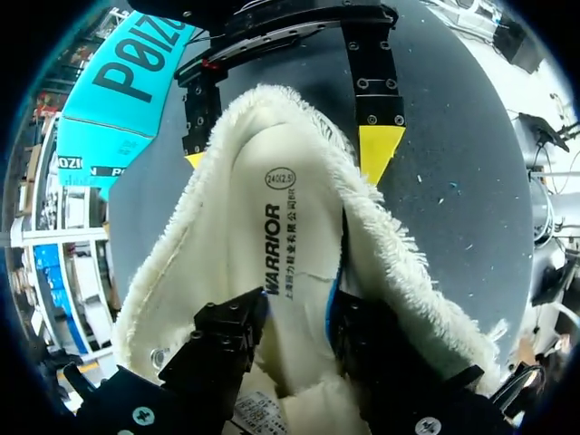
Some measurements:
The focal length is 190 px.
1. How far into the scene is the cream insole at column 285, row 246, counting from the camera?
Approximately 10.4 centimetres.
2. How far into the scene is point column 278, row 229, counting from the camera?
Approximately 10.5 centimetres.
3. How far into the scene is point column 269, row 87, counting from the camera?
Approximately 7.3 centimetres.
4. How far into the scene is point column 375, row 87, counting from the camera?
Approximately 7.0 centimetres.
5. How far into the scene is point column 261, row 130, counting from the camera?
Approximately 10.7 centimetres.
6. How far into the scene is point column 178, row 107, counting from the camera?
Approximately 16.7 centimetres.
